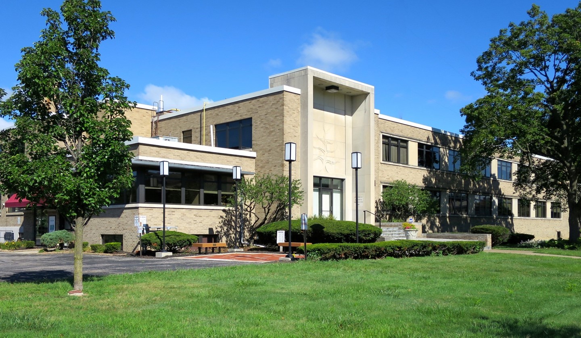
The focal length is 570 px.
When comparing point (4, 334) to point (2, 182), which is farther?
point (2, 182)

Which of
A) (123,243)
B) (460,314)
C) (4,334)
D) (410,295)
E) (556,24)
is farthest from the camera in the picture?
(556,24)

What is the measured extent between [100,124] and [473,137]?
2675 cm

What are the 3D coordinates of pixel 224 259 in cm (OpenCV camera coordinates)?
(-257, 351, 2214)

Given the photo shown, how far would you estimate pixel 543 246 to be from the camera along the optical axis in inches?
1336

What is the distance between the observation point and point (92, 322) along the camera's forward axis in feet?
28.3

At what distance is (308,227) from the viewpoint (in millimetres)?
27047

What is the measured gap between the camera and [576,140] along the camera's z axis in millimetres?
34188

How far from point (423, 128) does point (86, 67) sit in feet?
104

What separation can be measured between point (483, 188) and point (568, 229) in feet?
67.6

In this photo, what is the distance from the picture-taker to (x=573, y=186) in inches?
1361

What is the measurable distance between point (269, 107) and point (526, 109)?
14.9 metres

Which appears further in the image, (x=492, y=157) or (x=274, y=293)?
(x=492, y=157)

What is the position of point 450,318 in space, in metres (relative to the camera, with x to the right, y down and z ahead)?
(2.61, 2.43, 9.26)

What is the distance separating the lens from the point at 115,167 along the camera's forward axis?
12.7 meters

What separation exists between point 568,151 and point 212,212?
21612 mm

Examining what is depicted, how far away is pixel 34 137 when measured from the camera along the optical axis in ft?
40.1

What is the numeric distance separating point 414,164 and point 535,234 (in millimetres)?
22504

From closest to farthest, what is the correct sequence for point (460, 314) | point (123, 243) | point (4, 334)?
point (4, 334) → point (460, 314) → point (123, 243)

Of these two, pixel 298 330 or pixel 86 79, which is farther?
pixel 86 79

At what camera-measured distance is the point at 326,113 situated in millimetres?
34594

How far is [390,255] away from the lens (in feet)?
72.3

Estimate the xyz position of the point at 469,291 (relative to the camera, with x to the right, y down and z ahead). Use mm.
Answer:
(3935, 2687, 12492)
